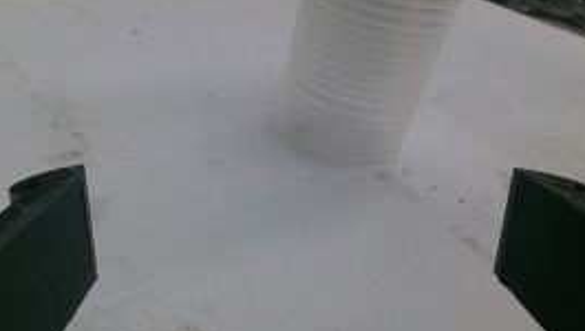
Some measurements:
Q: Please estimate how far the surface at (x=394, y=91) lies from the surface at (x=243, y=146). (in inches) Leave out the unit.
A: 3.0
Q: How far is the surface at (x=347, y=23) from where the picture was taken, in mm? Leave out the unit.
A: 212
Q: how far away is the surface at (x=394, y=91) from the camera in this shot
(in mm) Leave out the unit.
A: 226
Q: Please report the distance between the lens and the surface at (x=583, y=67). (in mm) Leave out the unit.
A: 495
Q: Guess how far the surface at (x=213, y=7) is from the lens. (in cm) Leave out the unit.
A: 41.6
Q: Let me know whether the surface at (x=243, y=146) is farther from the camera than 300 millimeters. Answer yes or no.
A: no
